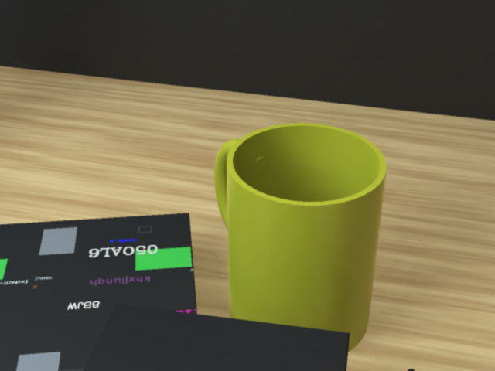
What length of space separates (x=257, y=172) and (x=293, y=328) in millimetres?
121

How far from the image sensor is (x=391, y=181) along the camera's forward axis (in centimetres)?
54.4

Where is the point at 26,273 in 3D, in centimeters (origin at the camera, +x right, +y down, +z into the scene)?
(-12.1, 4.8, 41.4)

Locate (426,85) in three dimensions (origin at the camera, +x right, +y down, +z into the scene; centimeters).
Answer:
(14.7, -8.2, 62.0)

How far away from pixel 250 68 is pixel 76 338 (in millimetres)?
340

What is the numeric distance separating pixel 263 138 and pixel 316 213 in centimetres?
7.3

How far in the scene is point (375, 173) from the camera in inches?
15.09

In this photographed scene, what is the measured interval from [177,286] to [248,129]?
23.0 centimetres

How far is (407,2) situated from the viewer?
0.588 m

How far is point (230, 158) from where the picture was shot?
0.374 metres

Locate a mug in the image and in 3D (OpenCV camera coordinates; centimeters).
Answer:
[297,239], at (2.3, 2.5, 35.1)

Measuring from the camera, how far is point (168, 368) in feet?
0.955

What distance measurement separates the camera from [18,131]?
1.985 ft

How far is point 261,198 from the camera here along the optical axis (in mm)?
347

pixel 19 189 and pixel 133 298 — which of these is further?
pixel 19 189

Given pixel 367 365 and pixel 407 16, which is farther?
pixel 407 16

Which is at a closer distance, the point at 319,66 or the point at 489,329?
the point at 489,329

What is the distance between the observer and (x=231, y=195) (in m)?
0.367
